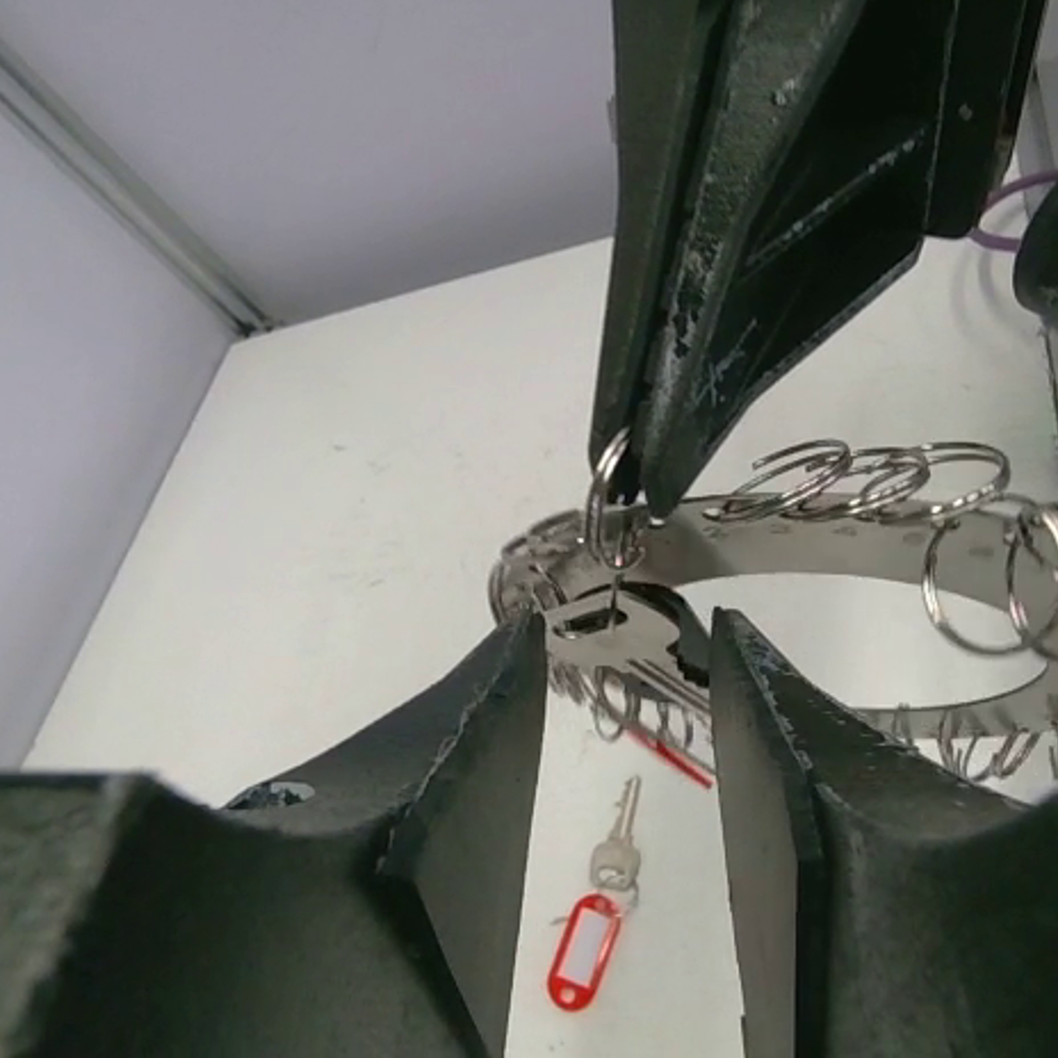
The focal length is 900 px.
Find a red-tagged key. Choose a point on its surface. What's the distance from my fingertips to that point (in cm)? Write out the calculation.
Where the fingertips would meet: pixel (631, 628), depth ≈ 14.9 cm
Red-tagged key: pixel (591, 931), depth ≈ 40.1 cm
Forward = object depth − fingertip depth = 40.1 − 14.9 = 25.2 cm
Right of the fingertips ≈ -1.8 cm
Down from the fingertips ≈ 16.7 cm
Total distance = √(forward² + right² + down²) = √(25.2² + (-1.8)² + 16.7²) = 30.3 cm
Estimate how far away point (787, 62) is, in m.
0.118
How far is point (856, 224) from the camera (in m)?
0.163
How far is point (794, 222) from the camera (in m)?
0.140
